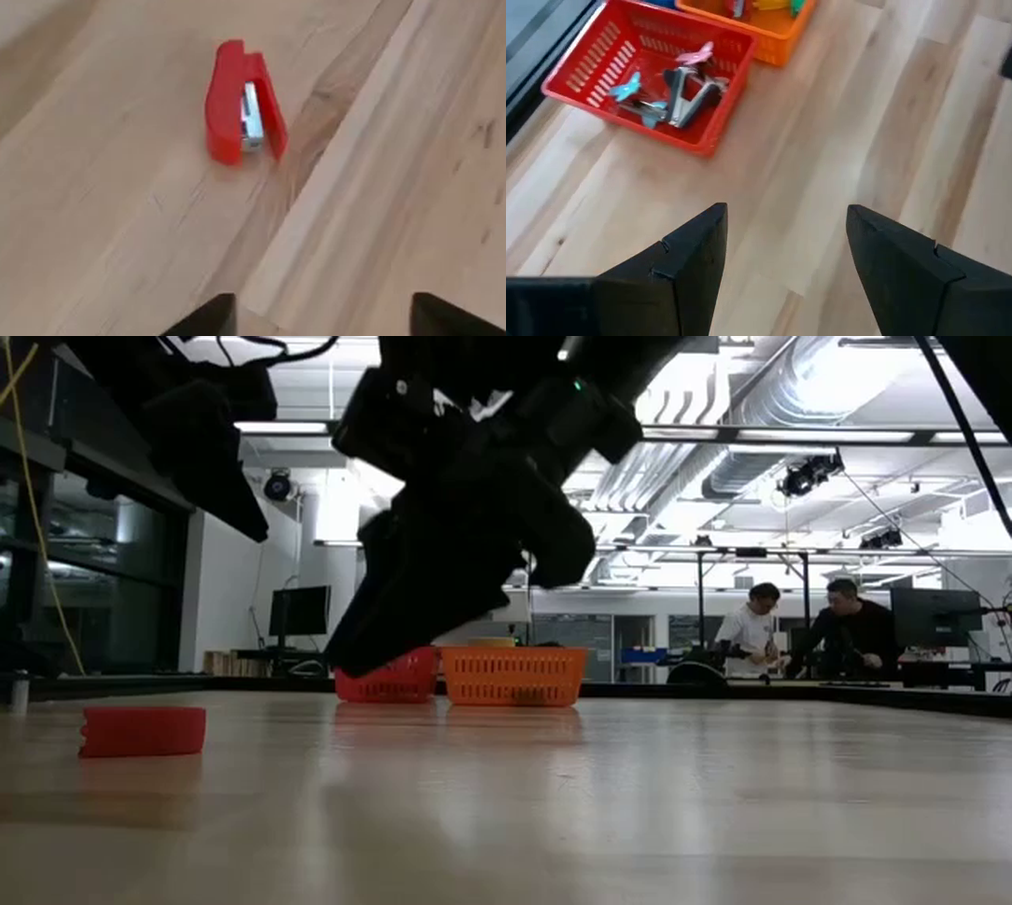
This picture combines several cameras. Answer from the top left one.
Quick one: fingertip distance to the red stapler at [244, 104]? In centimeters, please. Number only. 7.4
